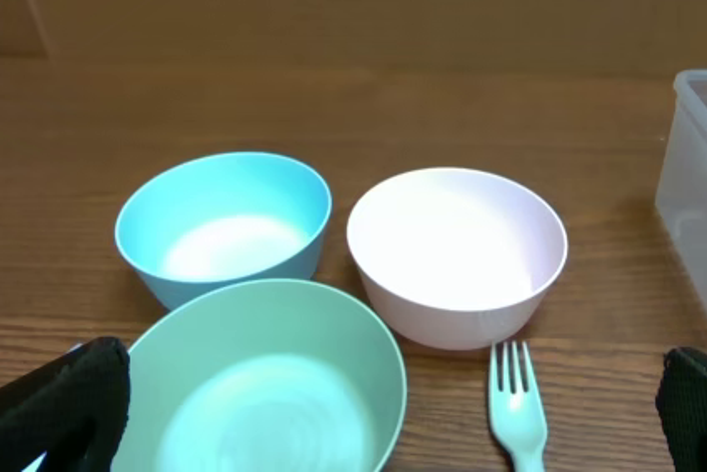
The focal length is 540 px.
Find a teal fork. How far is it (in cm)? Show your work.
Pixel: (517, 412)
Endpoints: (489, 410), (542, 405)
Size in the image = sqrt((542 - 489)**2 + (410 - 405)**2) = 53 px
True size ~ 2.5 cm
Distance from the camera = focal length * true size / size in the image = 540 * 2.5 / 53 = 25.5 cm
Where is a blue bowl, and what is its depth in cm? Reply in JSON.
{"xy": [220, 224], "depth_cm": 36.0}
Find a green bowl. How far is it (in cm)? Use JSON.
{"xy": [269, 382], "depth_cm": 26.2}
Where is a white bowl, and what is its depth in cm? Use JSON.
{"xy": [457, 237], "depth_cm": 34.4}
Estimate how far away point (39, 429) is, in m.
0.07
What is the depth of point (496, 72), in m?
0.59
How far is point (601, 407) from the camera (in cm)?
25.8
